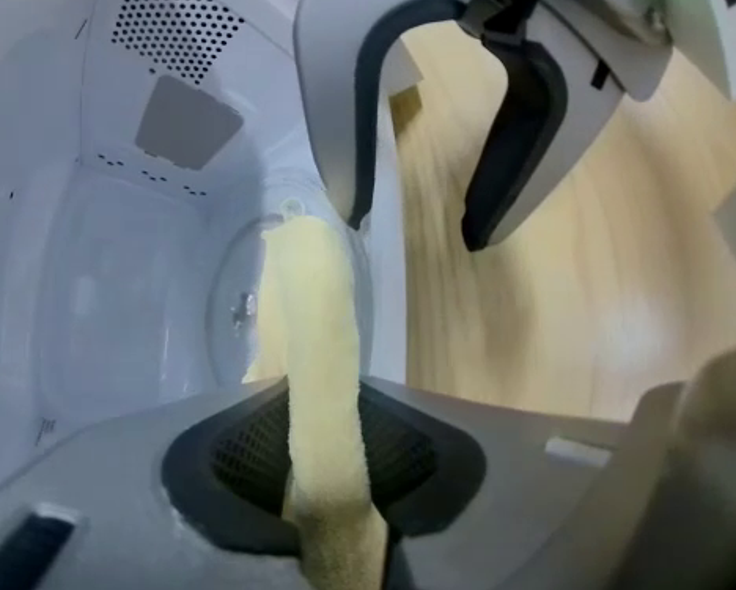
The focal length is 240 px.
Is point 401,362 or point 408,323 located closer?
point 401,362

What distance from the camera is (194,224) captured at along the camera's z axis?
0.811 ft

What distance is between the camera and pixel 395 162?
14.8 centimetres

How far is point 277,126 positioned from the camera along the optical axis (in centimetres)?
14.2

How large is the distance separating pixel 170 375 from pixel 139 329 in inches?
2.73

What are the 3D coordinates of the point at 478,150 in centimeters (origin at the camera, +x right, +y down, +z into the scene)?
(8.1, -9.7, 14.4)

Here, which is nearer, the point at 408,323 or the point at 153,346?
the point at 408,323

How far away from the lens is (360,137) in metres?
0.07

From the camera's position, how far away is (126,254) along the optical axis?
0.19 meters

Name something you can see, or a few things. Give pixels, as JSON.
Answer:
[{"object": "clear glass turntable plate", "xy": [244, 304]}, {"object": "vent grille", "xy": [187, 19]}, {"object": "rolled yellow cloth", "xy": [312, 337]}]

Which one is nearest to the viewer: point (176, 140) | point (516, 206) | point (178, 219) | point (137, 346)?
point (516, 206)

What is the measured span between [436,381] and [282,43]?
213 millimetres

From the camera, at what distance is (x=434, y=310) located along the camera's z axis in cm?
15.2

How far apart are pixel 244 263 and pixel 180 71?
16.6cm

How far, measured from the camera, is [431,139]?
0.526ft

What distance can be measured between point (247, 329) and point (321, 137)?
0.17 metres

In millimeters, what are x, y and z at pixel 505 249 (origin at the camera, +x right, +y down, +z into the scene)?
(82, -25, 134)

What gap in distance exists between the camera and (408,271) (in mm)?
163
